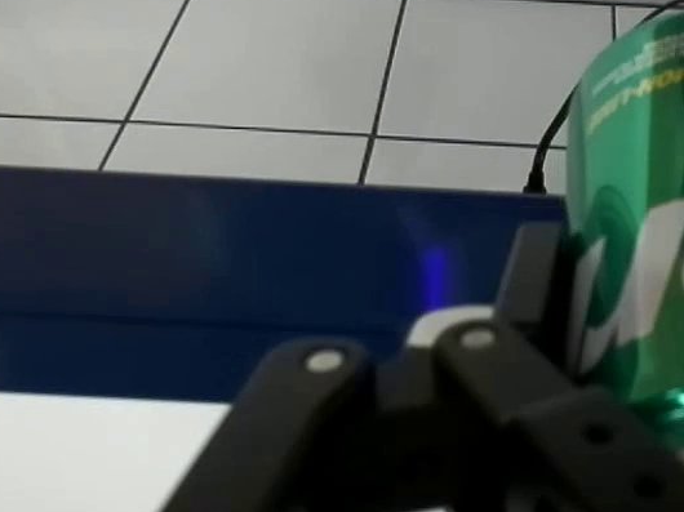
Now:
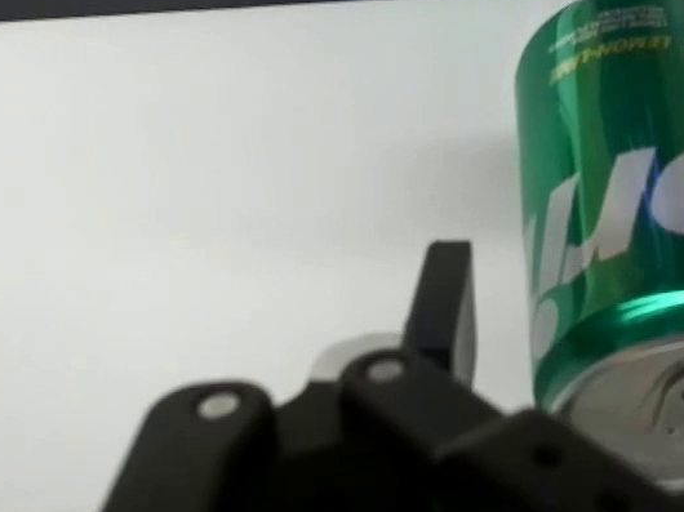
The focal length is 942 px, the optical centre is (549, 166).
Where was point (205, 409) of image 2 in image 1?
on the gripper
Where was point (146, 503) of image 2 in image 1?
on the gripper
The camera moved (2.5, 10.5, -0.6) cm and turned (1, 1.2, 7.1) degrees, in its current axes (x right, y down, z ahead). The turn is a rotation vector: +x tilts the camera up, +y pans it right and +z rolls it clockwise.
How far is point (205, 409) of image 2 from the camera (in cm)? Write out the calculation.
Same point in image 1: it moves with the camera, so can't triangulate
Depth by eye ≈ 10.6 cm
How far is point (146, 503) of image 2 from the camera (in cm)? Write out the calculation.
Same point in image 1: it moves with the camera, so can't triangulate
Depth by eye ≈ 9.1 cm
